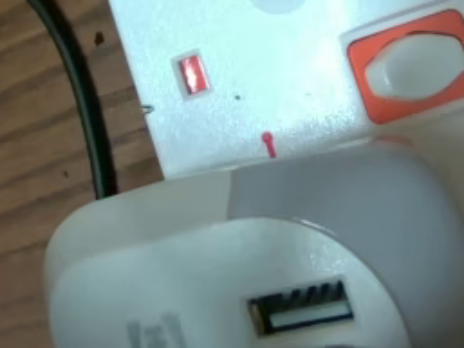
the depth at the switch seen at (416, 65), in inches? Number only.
4.0

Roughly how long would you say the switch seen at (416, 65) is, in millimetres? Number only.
17

